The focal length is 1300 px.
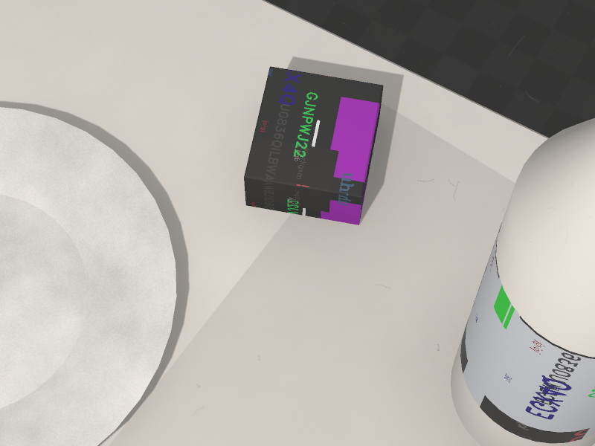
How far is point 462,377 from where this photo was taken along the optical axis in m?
0.572

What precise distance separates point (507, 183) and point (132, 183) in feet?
0.612

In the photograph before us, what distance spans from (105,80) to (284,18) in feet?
0.330

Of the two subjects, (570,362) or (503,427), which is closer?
(570,362)

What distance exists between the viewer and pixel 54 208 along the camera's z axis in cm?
64.1

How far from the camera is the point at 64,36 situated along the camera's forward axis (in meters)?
0.690

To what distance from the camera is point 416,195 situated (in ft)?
2.135

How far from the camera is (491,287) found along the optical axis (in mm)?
487

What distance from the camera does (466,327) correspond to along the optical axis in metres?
0.558

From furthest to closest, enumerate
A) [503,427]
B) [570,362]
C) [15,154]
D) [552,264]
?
[15,154], [503,427], [570,362], [552,264]

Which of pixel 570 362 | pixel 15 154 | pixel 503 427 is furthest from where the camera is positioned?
pixel 15 154

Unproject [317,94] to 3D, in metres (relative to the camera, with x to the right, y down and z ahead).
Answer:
(0.010, -0.063, 0.638)

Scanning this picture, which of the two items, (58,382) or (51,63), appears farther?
(51,63)

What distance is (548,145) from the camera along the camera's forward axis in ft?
1.446

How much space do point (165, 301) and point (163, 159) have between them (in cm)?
8.4

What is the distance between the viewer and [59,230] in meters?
0.637

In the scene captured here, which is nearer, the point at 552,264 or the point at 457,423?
the point at 552,264

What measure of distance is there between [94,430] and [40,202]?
0.123 meters

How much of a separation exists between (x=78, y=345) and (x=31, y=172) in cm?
9.3

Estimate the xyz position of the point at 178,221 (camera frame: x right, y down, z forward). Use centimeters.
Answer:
(-5.9, -0.1, 64.4)

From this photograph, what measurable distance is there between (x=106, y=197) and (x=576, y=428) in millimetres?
250

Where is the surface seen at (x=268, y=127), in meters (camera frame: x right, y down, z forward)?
(-0.014, -0.046, 0.630)

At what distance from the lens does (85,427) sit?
0.586 metres
